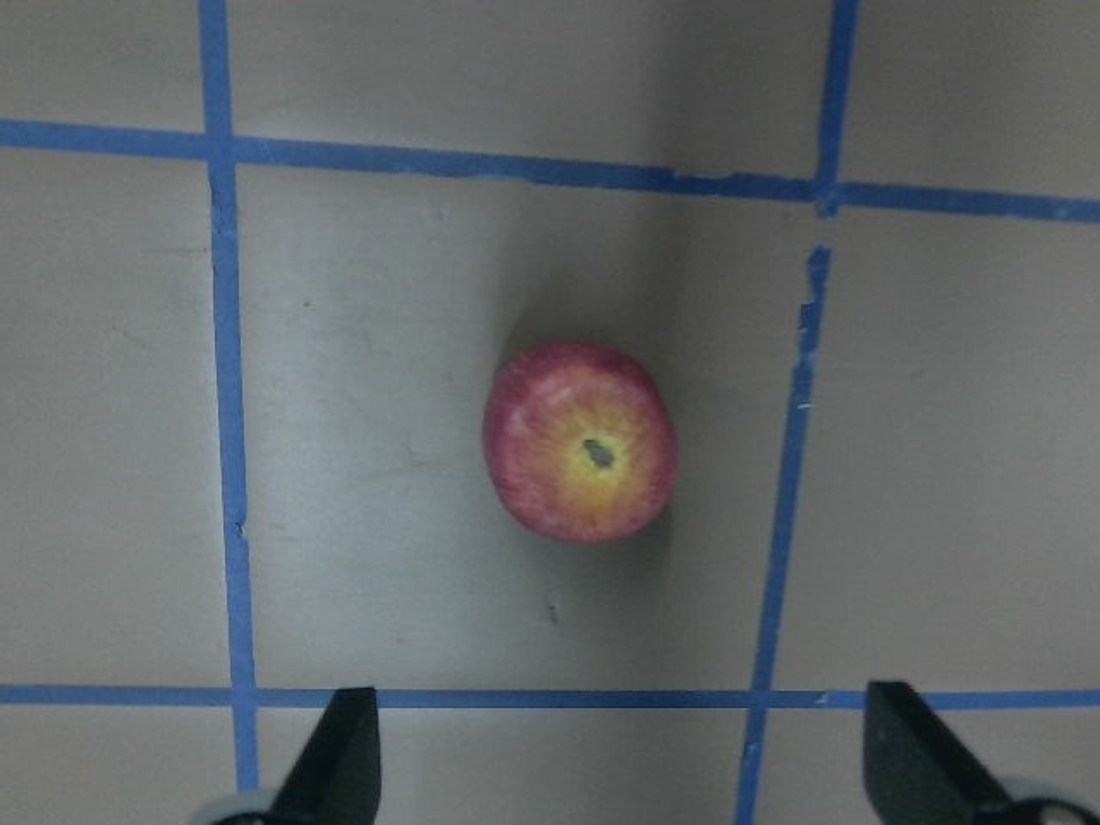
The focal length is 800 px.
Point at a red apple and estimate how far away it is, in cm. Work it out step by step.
Pixel: (578, 437)
Edges: (580, 342), (580, 540)
Span in the image = 540 − 342 = 198 px
Physical span ≈ 7.2 cm
Depth = focal length × physical span / span in the image = 800 × 7.2 / 198 = 29.1 cm
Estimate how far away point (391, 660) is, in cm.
36.4
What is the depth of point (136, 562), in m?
0.342
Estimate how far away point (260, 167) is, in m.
0.305
